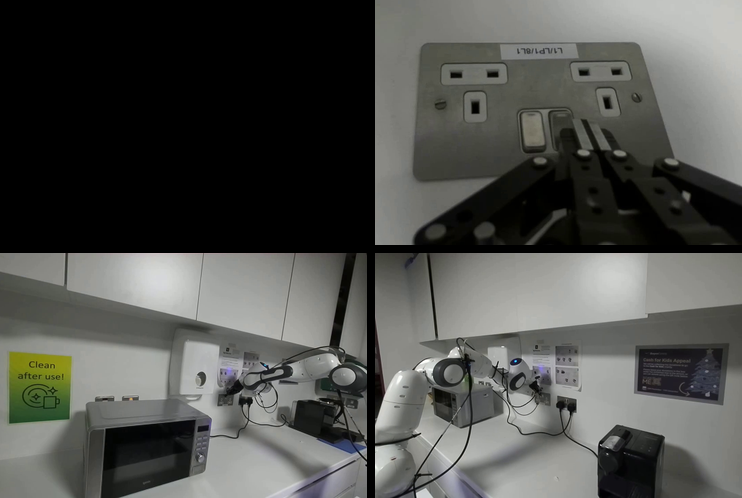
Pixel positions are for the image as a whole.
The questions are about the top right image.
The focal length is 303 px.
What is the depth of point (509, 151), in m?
0.168
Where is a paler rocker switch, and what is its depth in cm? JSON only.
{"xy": [533, 130], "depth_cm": 17.5}
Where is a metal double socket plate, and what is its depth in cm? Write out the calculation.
Position in the image: (538, 90)
Opposite edges: (416, 112), (659, 111)
Apparent size = sqrt((659 - 416)^2 + (112 - 111)^2) = 243 px
Actual size: about 14.7 cm
Depth = focal length * actual size / apparent size = 303 * 14.7 / 243 = 18.3 cm
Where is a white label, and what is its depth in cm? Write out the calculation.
Position in the image: (539, 51)
Opposite edges: (500, 52), (577, 51)
Apparent size = sqrt((577 - 500)^2 + (52 - 51)^2) = 77 px
Actual size: about 5.1 cm
Depth = focal length * actual size / apparent size = 303 * 5.1 / 77 = 20.1 cm
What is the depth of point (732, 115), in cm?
19.5
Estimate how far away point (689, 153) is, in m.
0.180
